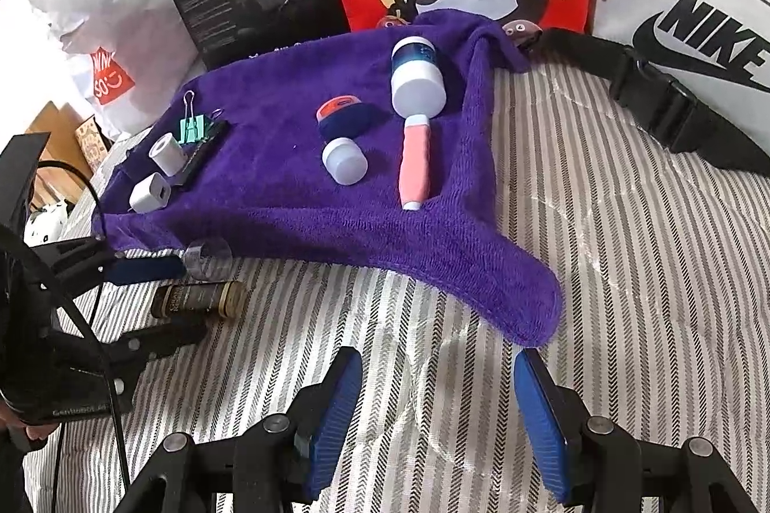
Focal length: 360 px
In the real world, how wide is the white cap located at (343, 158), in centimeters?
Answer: I'd put it at 2.3 centimeters.
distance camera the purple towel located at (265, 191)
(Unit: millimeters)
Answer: 220 millimeters or so.
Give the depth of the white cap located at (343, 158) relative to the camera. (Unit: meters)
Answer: Depth: 0.194 meters.
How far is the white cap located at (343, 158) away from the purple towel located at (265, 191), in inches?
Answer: Just about 2.7 inches.
